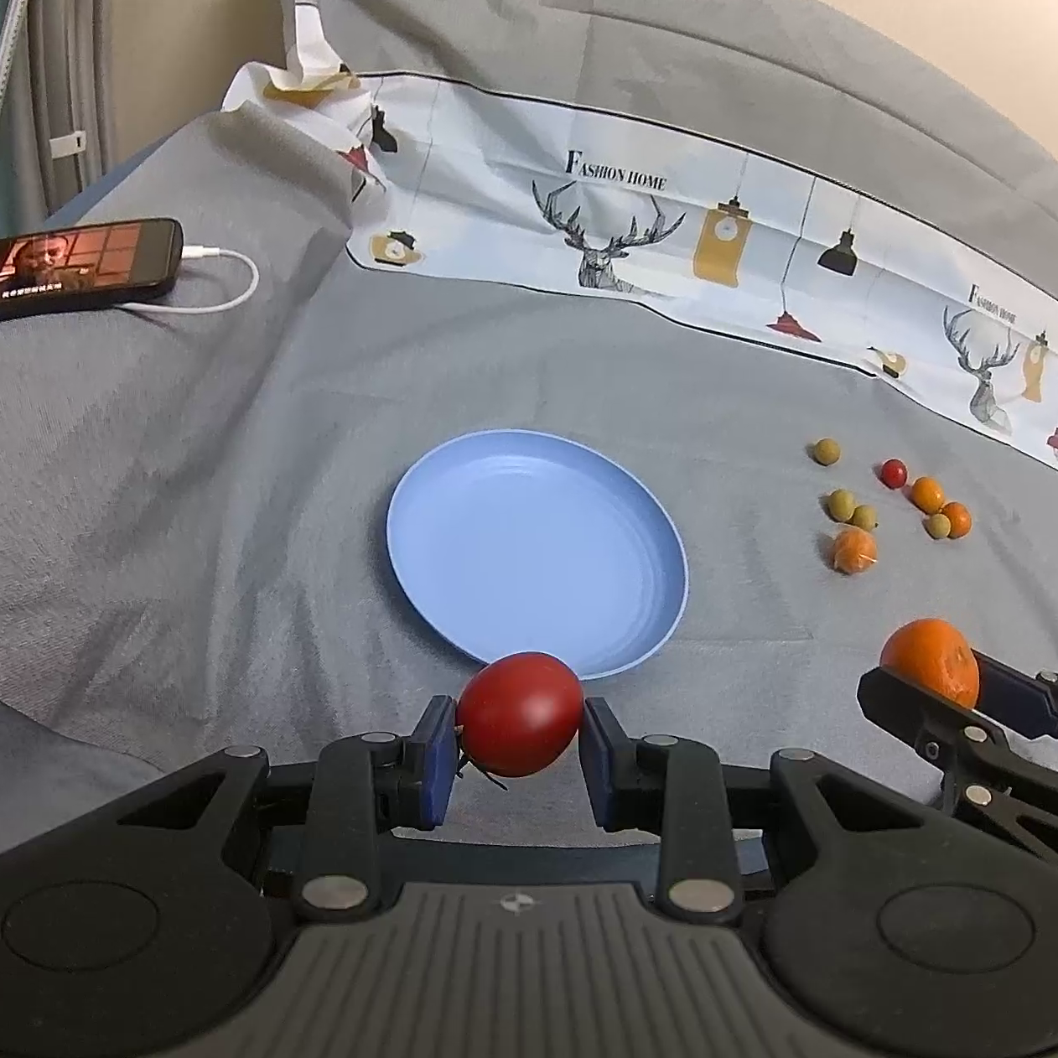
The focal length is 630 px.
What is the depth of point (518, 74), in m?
0.53
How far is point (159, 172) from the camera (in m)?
0.31
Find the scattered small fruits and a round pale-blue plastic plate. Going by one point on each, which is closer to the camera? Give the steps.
Scattered small fruits: at (864, 517), depth ≈ 50.4 cm
Round pale-blue plastic plate: at (455, 536), depth ≈ 39.9 cm
Depths: 39.9 < 50.4
Closer: round pale-blue plastic plate
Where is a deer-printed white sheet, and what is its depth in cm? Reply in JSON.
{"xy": [707, 235], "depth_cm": 67.4}
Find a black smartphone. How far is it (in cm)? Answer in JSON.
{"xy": [49, 273], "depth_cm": 23.1}
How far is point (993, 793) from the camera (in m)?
0.11
